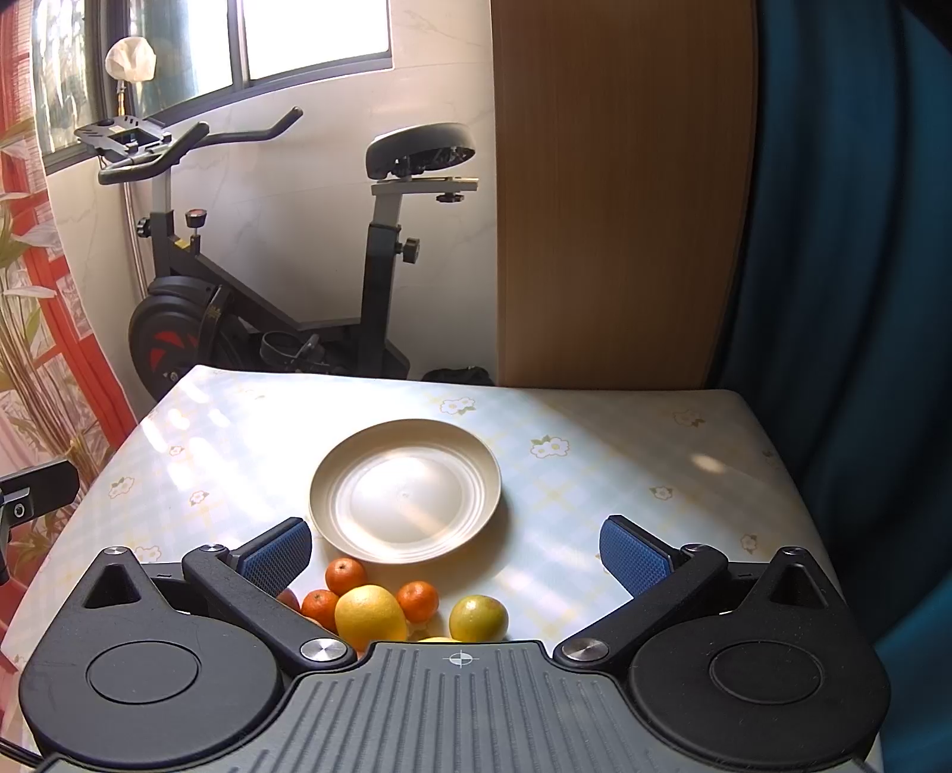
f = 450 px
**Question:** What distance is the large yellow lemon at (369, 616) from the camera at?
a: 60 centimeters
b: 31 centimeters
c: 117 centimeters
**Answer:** b

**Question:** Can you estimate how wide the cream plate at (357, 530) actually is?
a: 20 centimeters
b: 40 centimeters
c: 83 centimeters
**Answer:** a

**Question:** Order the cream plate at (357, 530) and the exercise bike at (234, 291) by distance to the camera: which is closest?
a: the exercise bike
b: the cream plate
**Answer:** b

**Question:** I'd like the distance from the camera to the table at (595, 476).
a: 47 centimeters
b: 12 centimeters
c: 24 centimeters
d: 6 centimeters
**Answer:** a

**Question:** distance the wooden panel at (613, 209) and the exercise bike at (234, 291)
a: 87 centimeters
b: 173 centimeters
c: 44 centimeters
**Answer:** a

